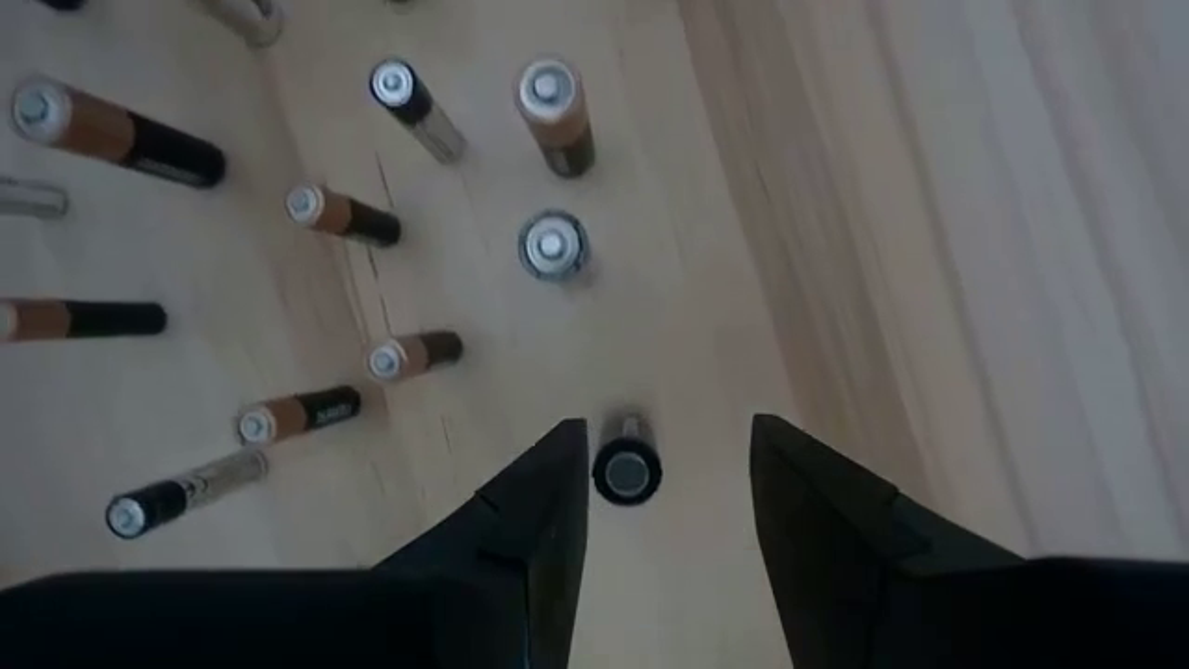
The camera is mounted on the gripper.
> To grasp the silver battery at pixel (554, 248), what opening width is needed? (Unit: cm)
1.3 cm
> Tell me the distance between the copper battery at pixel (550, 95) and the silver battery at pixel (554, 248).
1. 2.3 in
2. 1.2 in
2. 1.2 in
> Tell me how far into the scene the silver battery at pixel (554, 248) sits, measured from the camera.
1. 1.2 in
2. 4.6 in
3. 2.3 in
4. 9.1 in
2. 4.6 in
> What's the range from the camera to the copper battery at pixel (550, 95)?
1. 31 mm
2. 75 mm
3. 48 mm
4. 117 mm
4. 117 mm
